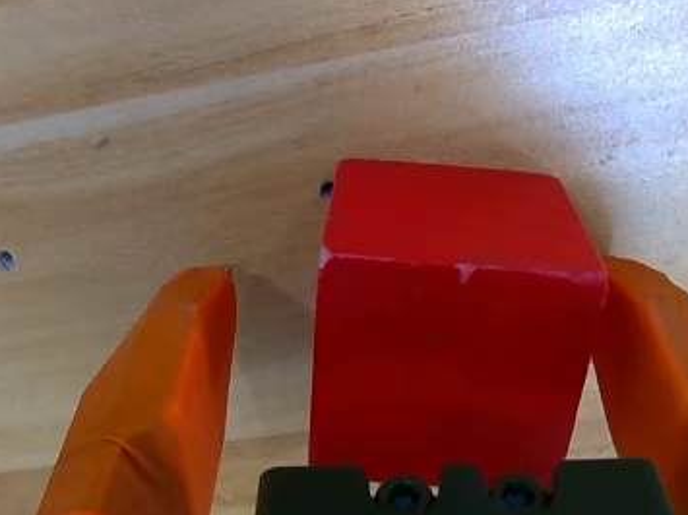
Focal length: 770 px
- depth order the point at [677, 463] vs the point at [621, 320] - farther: The point at [621, 320].
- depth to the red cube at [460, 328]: 11 cm.
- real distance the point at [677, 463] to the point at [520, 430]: 2 cm.
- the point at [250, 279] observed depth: 15 cm.
